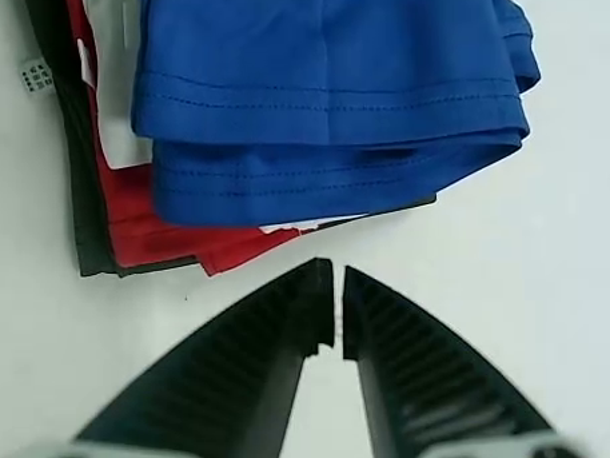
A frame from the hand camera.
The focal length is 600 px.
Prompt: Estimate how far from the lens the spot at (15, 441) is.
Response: 24.5 cm

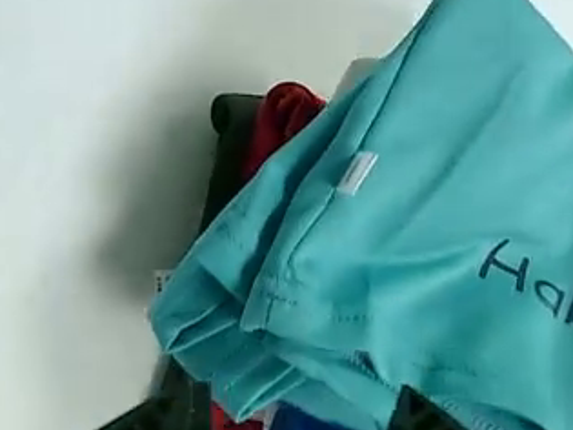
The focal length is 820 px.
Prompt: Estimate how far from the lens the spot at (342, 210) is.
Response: 23.9 cm

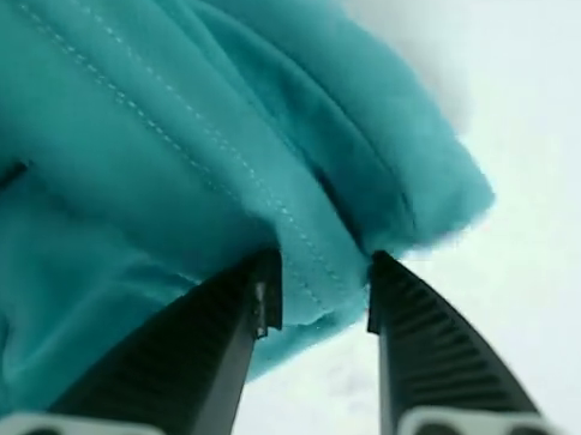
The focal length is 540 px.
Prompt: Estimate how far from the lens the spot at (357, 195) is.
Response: 12.2 cm

